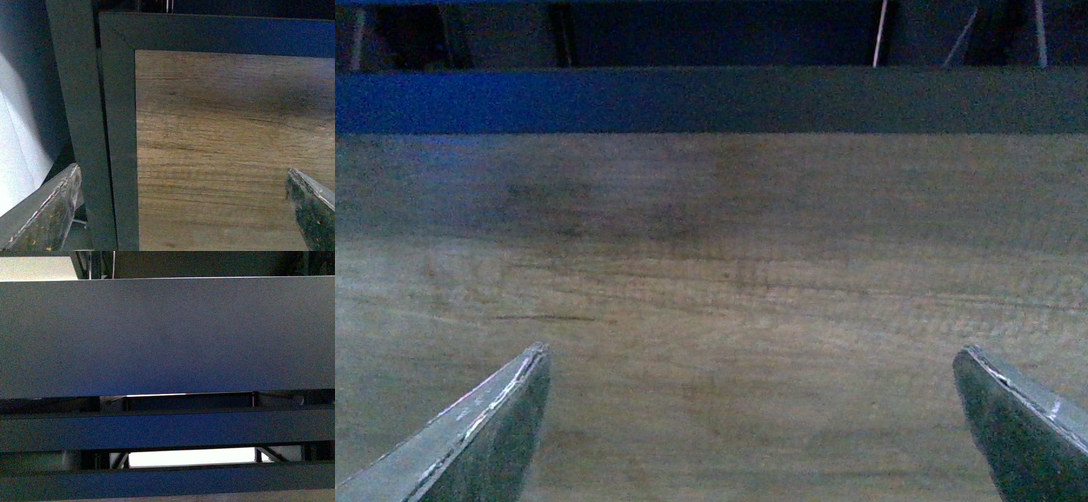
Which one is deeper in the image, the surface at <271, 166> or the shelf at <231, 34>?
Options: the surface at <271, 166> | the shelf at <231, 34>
the surface at <271, 166>
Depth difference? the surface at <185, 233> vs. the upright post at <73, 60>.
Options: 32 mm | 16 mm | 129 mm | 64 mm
129 mm
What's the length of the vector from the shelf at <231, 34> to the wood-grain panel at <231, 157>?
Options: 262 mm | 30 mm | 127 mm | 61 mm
127 mm
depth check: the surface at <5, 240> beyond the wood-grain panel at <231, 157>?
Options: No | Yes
No
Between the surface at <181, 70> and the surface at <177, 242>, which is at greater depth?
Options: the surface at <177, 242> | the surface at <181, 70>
the surface at <177, 242>
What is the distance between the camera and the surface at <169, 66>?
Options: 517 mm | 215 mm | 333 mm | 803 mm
215 mm
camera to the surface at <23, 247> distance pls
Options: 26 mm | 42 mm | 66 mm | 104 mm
66 mm
